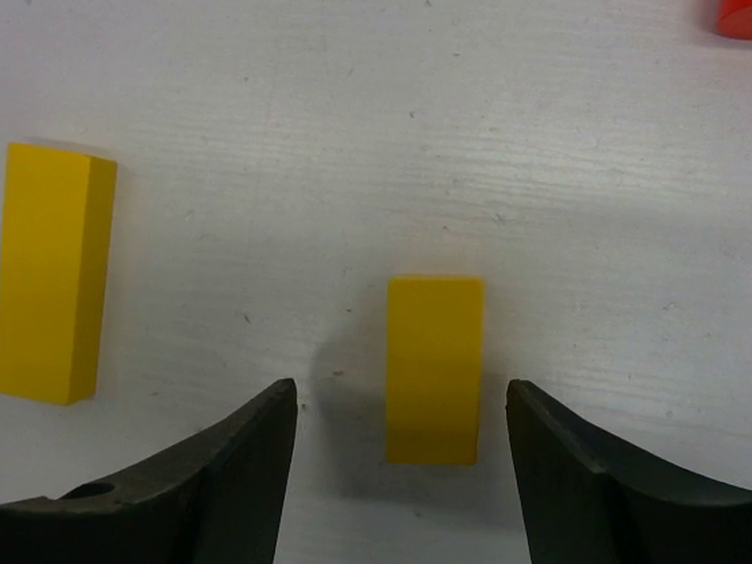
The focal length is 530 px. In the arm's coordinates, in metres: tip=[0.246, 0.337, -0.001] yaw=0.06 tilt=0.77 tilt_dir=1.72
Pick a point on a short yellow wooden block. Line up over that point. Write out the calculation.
Short yellow wooden block: pixel (433, 367)
Spot straight below the gripper: (404, 384)
Offset right in the picture ~ 0.008 m
Offset up in the picture ~ 0.008 m
Picture right, in the arm's axes = (cos(yaw), sin(yaw)) = (cos(0.06), sin(0.06)) = (0.998, 0.060)
Picture up, in the arm's axes = (-sin(yaw), cos(yaw)) = (-0.060, 0.998)
Move = offset right * picture right + offset up * picture up = 0.008 * (0.998, 0.060) + 0.008 * (-0.060, 0.998) = (0.008, 0.008) m
Target = tip + move = (0.246, 0.337) + (0.008, 0.008) = (0.254, 0.345) m
Length of the move = sqrt(0.008**2 + 0.008**2) = 0.011 m
Already lined up (within 0.02 m)? 0.011 < 0.02, so yes
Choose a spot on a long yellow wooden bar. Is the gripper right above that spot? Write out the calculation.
Long yellow wooden bar: pixel (53, 288)
Spot straight below the gripper: (404, 384)
Offset right in the picture ~ -0.101 m
Offset up in the picture ~ 0.027 m
Picture right, in the arm's axes = (cos(yaw), sin(yaw)) = (cos(0.06), sin(0.06)) = (0.998, 0.060)
Picture up, in the arm's axes = (-sin(yaw), cos(yaw)) = (-0.060, 0.998)
Move = offset right * picture right + offset up * picture up = -0.101 * (0.998, 0.060) + 0.027 * (-0.060, 0.998) = (-0.102, 0.021) m
Target = tip + move = (0.246, 0.337) + (-0.102, 0.021) = (0.144, 0.358) m
Length of the move = sqrt((-0.102)**2 + 0.021**2) = 0.104 m
Lined up (within 0.02 m)? 0.104 >= 0.02, so no
